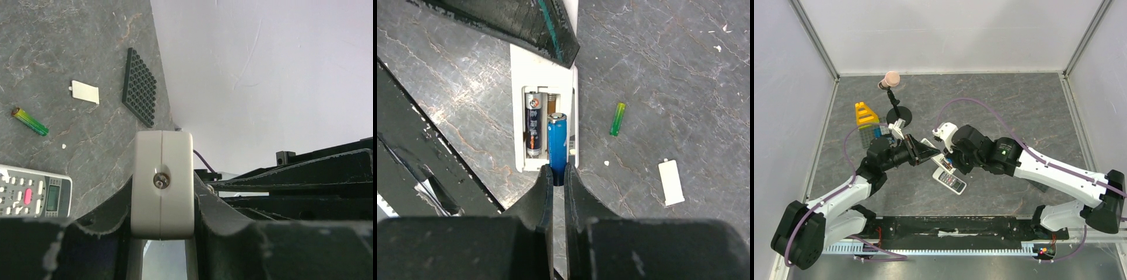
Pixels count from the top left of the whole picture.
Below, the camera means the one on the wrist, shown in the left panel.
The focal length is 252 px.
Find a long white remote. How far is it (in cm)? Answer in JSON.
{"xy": [161, 181], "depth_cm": 7.9}
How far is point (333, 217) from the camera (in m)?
0.162
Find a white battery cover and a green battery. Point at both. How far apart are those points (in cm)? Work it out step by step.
White battery cover: pixel (84, 92), depth: about 36.5 cm
Green battery: pixel (30, 121), depth: about 26.3 cm
Gap across the image: about 5.5 cm
Depth gap = 36.5 - 26.3 = 10.2 cm
Distance = sqrt(gap across the image^2 + depth gap^2) = sqrt(5.5^2 + 10.2^2) = 11.6 cm
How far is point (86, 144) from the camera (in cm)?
36.3
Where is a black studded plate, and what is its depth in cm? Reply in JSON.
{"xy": [140, 86], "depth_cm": 52.8}
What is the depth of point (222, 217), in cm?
7.7
